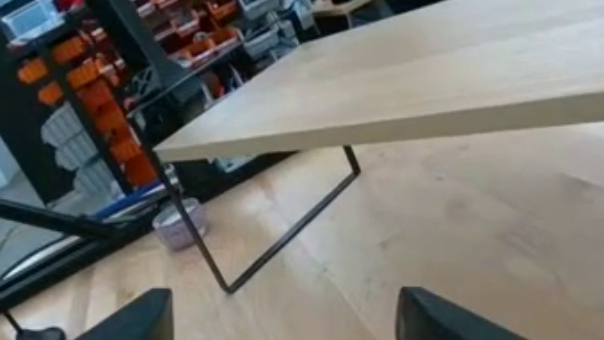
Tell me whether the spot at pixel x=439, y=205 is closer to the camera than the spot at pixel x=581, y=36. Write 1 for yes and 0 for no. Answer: 0
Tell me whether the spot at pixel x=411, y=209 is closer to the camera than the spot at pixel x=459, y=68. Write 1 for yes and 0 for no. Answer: 0
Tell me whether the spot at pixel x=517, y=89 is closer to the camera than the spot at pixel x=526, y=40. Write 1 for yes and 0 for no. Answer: 1
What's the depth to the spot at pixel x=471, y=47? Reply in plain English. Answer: Estimated at 322 mm.
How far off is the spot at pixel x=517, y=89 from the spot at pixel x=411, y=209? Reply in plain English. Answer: Straight line: 275 mm.
